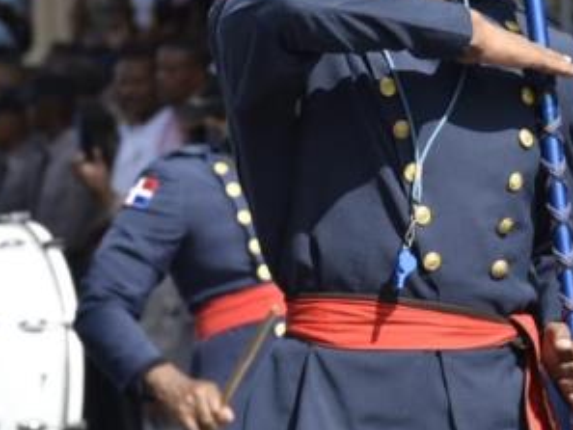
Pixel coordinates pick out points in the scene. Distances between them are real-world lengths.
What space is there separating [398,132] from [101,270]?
16.4 feet

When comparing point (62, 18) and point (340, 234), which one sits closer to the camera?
point (340, 234)

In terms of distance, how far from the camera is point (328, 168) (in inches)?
358

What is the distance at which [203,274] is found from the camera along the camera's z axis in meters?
14.5

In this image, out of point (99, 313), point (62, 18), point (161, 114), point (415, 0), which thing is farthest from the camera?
point (62, 18)

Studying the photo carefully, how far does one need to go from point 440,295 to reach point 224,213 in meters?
5.33

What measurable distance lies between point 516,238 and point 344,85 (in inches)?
15.8

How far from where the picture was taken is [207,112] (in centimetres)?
1716

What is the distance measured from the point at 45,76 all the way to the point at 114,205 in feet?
11.6

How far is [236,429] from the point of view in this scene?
549 inches

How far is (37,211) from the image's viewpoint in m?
22.2

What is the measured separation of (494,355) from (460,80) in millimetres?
467

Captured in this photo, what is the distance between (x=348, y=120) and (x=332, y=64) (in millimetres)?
97

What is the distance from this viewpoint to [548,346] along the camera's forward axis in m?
9.12

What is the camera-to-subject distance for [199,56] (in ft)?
70.4

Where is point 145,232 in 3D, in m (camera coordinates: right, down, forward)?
(-0.37, 0.05, 14.23)

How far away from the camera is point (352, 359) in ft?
29.7

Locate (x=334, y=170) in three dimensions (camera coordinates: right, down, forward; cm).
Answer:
(8, -7, 909)

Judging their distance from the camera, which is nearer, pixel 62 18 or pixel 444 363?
pixel 444 363

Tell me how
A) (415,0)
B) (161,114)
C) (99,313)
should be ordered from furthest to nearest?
(161,114), (99,313), (415,0)

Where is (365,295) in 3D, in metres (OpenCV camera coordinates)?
(0.13, 0.13, 9.08)

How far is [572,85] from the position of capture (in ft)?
31.0

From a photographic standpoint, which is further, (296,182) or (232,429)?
(232,429)
